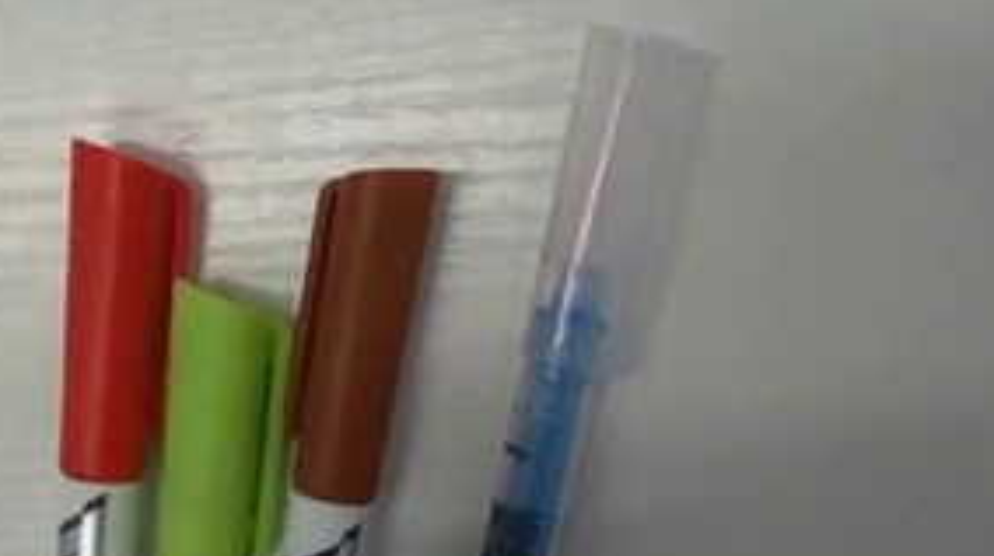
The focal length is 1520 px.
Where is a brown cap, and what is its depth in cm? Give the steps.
Position in the image: (379, 208)
Endpoints: (320, 496), (386, 171)
Apparent size = √((386 − 320)² + (496 − 171)²) = 332 px
Physical size ≈ 4.0 cm
Depth = focal length × physical size ÷ apparent size = 1520 × 4.0 ÷ 332 = 18.3 cm
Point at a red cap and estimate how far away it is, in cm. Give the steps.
Position in the image: (131, 218)
Endpoints: (118, 484), (135, 159)
Apparent size = √((135 − 118)² + (484 − 159)²) = 325 px
Physical size ≈ 4.0 cm
Depth = focal length × physical size ÷ apparent size = 1520 × 4.0 ÷ 325 = 18.7 cm
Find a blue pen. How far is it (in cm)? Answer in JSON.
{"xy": [645, 78], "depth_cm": 18.2}
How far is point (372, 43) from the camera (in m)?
0.186
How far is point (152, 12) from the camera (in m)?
0.188
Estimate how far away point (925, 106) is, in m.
0.180
